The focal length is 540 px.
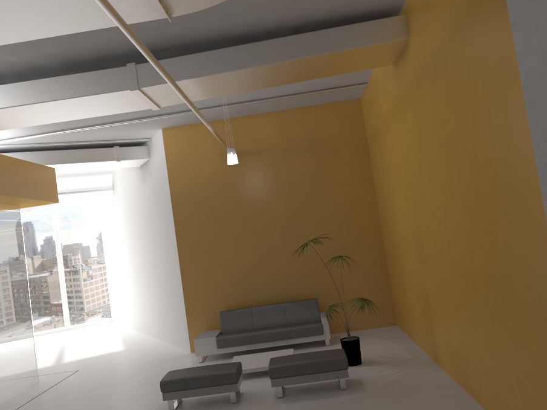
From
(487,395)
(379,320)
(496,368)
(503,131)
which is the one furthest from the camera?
(379,320)

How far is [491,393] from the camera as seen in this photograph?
522 cm

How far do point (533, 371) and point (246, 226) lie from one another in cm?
702

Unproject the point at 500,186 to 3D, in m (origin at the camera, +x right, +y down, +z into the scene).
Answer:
(1.76, -0.15, 4.18)

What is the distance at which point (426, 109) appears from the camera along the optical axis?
597 cm

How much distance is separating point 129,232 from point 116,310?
12.7 feet

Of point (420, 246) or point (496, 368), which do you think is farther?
point (420, 246)

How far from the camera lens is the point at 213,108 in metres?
9.63

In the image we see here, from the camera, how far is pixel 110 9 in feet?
12.2

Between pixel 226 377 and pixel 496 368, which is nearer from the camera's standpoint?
pixel 496 368

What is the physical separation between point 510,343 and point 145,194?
9465 millimetres

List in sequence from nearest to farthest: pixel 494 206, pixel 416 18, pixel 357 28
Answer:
pixel 494 206
pixel 416 18
pixel 357 28

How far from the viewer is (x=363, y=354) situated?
846cm

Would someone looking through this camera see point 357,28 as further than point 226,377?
No

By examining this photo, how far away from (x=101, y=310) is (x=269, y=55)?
13.6 metres

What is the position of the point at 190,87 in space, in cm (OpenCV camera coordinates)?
(-104, -147, 667)

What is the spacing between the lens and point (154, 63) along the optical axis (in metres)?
4.89

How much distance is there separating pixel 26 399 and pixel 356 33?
753 cm

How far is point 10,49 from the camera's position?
5897mm

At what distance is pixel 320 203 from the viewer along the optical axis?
1057 cm

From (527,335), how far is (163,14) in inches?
157

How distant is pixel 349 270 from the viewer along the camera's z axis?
34.4ft

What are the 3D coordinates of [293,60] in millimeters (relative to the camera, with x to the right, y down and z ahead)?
(236, -1711, 6323)
